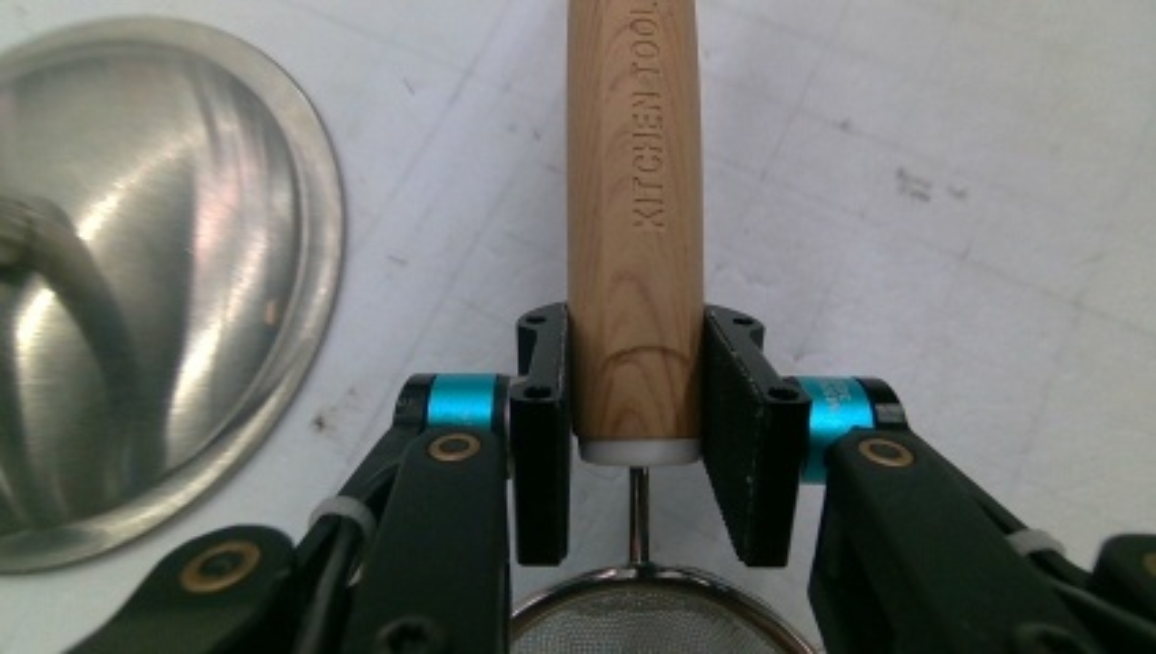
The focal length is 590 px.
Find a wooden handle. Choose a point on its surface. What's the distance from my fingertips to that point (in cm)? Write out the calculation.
Where the fingertips would meet: pixel (628, 366), depth ≈ 11.4 cm
Wooden handle: pixel (636, 140), depth ≈ 8.6 cm
Ahead = object depth - fingertip depth = 8.6 - 11.4 = -2.8 cm
Right of the fingertips ≈ -0.1 cm
Down from the fingertips ≈ -3.5 cm
Distance = √(ahead² + right² + down²) = √((-2.8)² + (-0.1)² + (-3.5)²) = 4.5 cm
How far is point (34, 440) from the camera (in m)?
0.136
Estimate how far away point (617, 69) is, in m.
0.088
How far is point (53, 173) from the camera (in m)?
0.154
